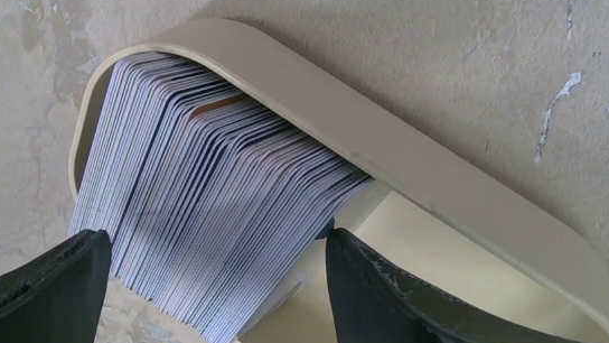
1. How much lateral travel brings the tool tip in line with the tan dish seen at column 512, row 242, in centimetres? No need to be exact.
8 to the right
